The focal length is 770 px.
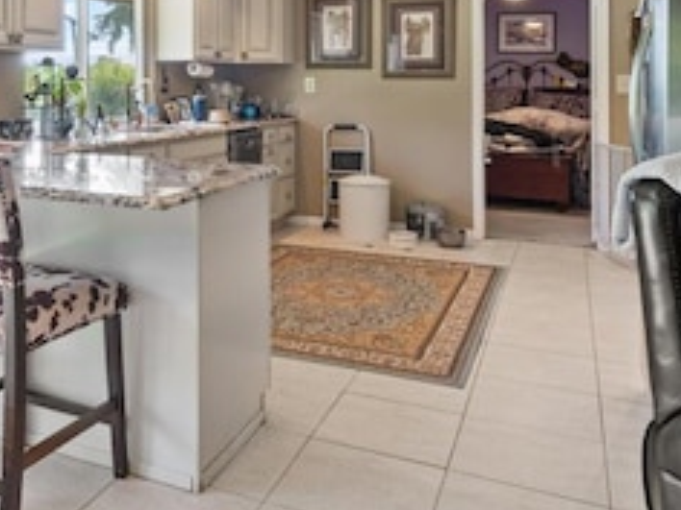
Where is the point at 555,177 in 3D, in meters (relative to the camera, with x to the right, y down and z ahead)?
(1.80, -0.76, 7.52)

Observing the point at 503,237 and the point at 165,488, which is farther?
the point at 503,237

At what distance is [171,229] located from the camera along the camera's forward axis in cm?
224

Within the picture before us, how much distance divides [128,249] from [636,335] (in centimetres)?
268

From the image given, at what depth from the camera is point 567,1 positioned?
28.8ft

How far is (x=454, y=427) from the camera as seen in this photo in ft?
9.85

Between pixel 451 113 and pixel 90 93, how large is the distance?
9.34 ft

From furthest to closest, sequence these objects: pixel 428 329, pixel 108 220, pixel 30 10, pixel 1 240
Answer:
pixel 428 329
pixel 30 10
pixel 108 220
pixel 1 240

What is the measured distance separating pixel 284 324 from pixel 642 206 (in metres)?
2.43

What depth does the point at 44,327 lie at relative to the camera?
1972 mm

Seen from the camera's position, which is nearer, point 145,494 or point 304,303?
point 145,494

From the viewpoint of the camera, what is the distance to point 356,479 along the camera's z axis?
8.43ft

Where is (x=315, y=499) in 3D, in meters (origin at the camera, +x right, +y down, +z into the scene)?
(-0.11, 0.69, 2.43)

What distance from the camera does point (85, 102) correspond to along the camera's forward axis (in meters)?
4.55

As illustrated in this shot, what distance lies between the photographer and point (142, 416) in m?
2.40

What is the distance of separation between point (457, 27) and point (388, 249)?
5.91 feet

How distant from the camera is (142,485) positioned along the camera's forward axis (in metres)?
2.38

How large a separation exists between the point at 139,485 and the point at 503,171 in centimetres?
583

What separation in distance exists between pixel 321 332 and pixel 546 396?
98 centimetres

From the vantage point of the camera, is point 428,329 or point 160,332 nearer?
point 160,332

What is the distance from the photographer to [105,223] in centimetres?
230

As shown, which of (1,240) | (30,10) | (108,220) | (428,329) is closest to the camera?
(1,240)

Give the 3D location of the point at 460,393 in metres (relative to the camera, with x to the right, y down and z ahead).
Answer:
(0.40, 0.50, 3.30)
